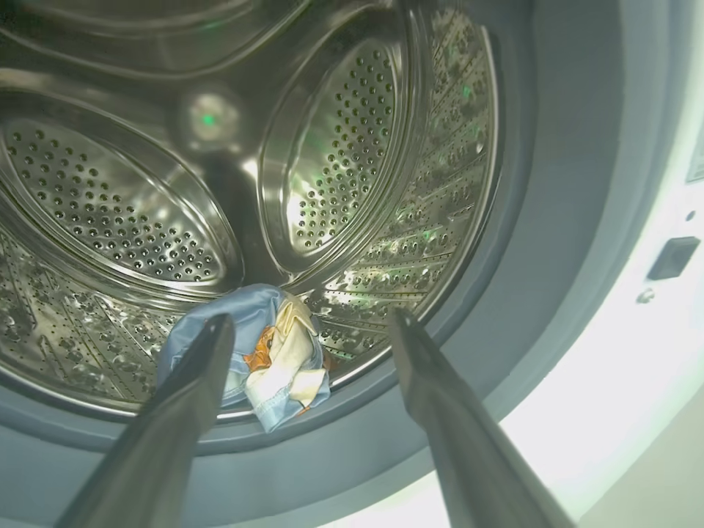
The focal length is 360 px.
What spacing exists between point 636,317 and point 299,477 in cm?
19.6

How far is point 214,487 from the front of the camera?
0.198 m

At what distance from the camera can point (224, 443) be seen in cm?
21.8

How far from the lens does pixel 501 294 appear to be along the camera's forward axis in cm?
17.5

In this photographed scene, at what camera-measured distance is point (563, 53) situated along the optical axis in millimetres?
108

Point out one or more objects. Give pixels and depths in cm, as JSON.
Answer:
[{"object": "washing machine", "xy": [576, 440], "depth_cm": 22.3}]

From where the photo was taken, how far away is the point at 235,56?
33.8 centimetres

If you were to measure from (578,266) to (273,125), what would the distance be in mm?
328

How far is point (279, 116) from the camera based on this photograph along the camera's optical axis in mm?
375

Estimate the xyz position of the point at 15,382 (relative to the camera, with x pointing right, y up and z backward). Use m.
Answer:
(-0.192, -0.068, -0.184)

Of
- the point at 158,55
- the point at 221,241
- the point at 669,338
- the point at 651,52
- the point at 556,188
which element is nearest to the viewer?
the point at 651,52

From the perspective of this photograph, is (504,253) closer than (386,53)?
Yes

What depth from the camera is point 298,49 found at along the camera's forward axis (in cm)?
34.1

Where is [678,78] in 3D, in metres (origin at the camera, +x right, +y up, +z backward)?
(0.104, 0.059, -0.115)

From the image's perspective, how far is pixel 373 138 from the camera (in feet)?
1.334

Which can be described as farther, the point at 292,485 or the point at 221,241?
the point at 221,241

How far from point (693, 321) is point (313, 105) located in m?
0.346

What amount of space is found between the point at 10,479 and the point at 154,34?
1.169 feet
